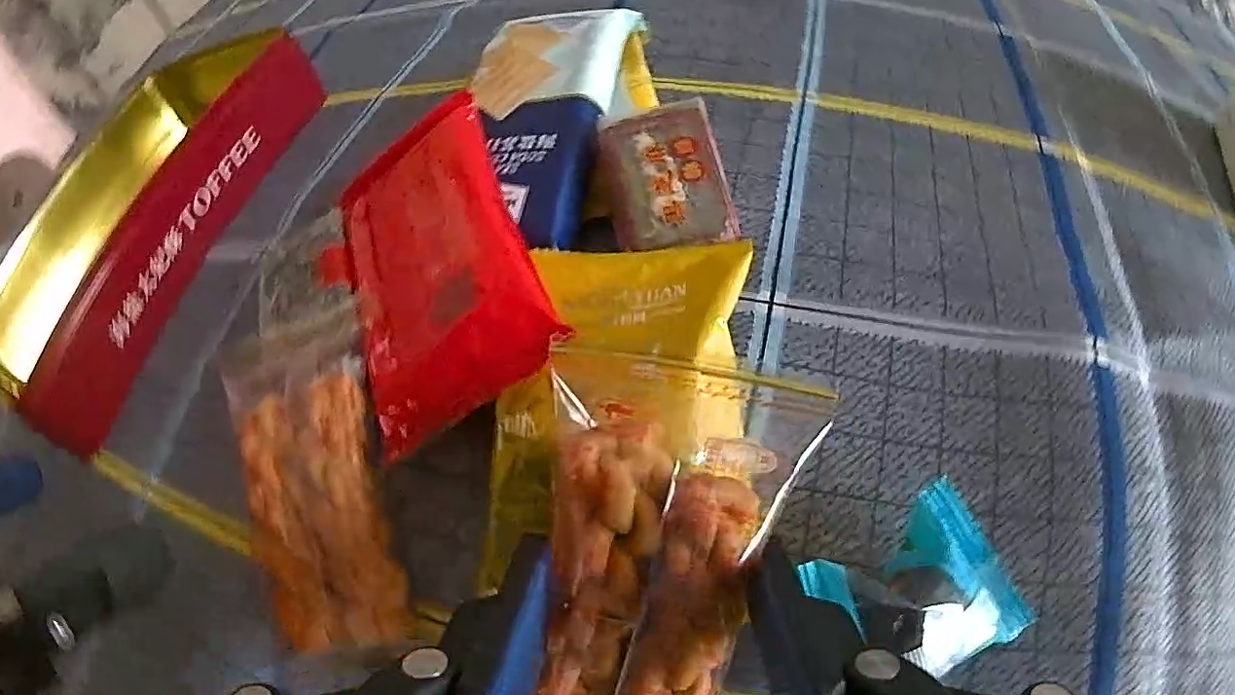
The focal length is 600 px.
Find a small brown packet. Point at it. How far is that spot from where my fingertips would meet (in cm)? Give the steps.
Where the fingertips would meet: at (653, 555), depth ≈ 12.9 cm
Small brown packet: at (664, 169), depth ≈ 16.3 cm
Ahead = object depth - fingertip depth = 16.3 - 12.9 = 3.4 cm
Right of the fingertips ≈ 0.3 cm
Down from the fingertips ≈ -10.0 cm
Straight-line distance = √(ahead² + right² + down²) = √(3.4² + 0.3² + (-10.0)²) = 10.6 cm
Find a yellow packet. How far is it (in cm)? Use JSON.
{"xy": [642, 322], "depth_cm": 14.3}
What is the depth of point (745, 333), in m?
0.166
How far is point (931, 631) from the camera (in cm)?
10.3
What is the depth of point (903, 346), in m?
0.161
